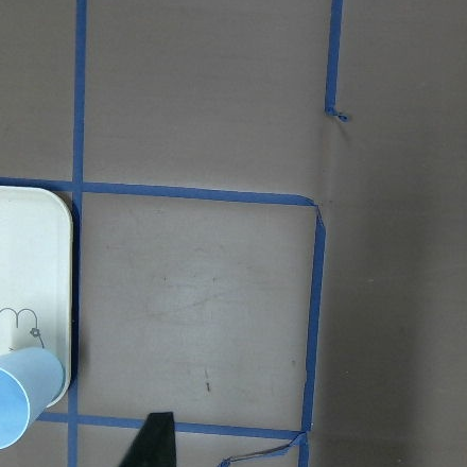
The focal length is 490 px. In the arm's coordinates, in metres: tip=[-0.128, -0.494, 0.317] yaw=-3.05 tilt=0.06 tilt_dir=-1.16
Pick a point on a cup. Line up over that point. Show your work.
Cup: at (2, 394)
Spot straight below the gripper: (313, 284)
Error right in the picture ~ -0.303 m
Error up in the picture ~ -0.098 m
Picture right, in the arm's axes = (cos(yaw), sin(yaw)) = (cos(-3.05), sin(-3.05)) = (-0.996, -0.091)
Picture up, in the arm's axes = (-sin(yaw), cos(yaw)) = (0.091, -0.996)
Move = error right * picture right + error up * picture up = -0.303 * (-0.996, -0.091) + (-0.098) * (0.091, -0.996) = (0.293, 0.125) m
Target = tip + move = (-0.128, -0.494) + (0.293, 0.125) = (0.165, -0.369) m
Length of the move = sqrt(0.293**2 + 0.125**2) = 0.319 m
Lined up before the move (within 0.02 m)? 0.319 >= 0.02, so no
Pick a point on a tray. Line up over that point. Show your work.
Tray: at (11, 261)
Spot straight below the gripper: (313, 284)
Error right in the picture ~ -0.299 m
Error up in the picture ~ 0.029 m
Picture right, in the arm's axes = (cos(yaw), sin(yaw)) = (cos(-3.05), sin(-3.05)) = (-0.996, -0.091)
Picture up, in the arm's axes = (-sin(yaw), cos(yaw)) = (0.091, -0.996)
Move = error right * picture right + error up * picture up = -0.299 * (-0.996, -0.091) + 0.029 * (0.091, -0.996) = (0.300, -0.002) m
Target = tip + move = (-0.128, -0.494) + (0.300, -0.002) = (0.172, -0.496) m
Length of the move = sqrt(0.300**2 + (-0.002)**2) = 0.300 m
Lined up before the move (within 0.02 m)? 0.300 >= 0.02, so no
